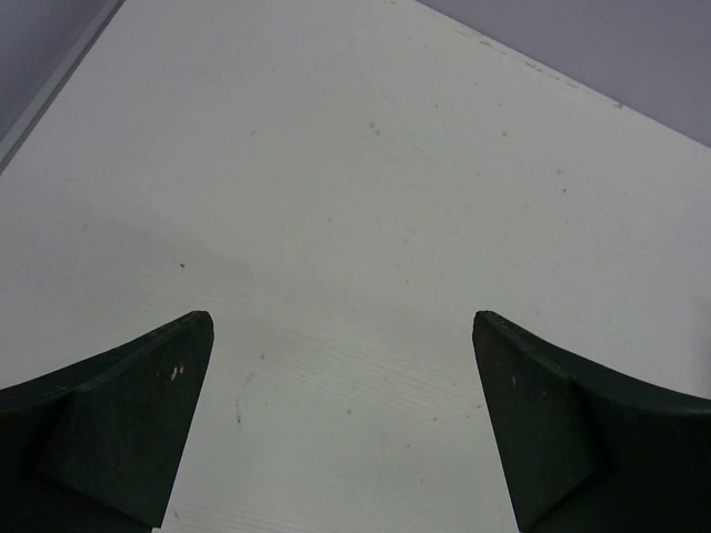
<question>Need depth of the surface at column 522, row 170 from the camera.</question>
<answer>54.5 cm, roughly.</answer>
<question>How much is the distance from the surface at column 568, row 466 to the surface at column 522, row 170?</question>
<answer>Around 52.0 cm.</answer>
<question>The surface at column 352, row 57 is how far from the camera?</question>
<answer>Somewhere near 52.5 cm.</answer>
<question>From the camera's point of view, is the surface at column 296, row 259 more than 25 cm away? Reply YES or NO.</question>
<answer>YES</answer>
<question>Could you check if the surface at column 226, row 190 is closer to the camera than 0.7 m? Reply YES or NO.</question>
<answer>YES</answer>
